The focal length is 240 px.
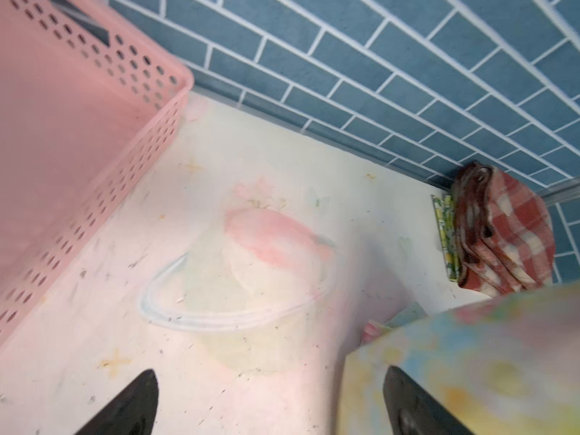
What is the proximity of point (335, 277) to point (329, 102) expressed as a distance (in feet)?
0.877

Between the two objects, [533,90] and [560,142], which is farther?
[560,142]

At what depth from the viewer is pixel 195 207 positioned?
30.0 centimetres

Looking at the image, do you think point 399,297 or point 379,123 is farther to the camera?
point 379,123

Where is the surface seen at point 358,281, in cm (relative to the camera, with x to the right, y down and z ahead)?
(10.8, 9.7, 39.6)

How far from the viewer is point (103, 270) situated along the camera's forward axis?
0.747 feet

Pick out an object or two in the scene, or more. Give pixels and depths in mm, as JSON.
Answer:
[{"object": "plaid skirt", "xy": [507, 229], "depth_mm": 523}]

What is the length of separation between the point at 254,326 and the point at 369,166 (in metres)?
0.378

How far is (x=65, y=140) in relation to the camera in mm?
247

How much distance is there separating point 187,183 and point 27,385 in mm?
229

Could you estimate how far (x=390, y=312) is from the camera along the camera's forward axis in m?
0.408

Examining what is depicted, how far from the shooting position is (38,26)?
0.882ft

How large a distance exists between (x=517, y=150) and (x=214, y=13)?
0.641m

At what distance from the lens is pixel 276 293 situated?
31.6 cm

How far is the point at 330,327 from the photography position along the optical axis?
1.113 ft

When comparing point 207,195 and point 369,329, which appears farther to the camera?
point 369,329

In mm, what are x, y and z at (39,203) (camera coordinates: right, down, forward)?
(-241, -13, 216)

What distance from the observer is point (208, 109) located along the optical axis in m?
0.364
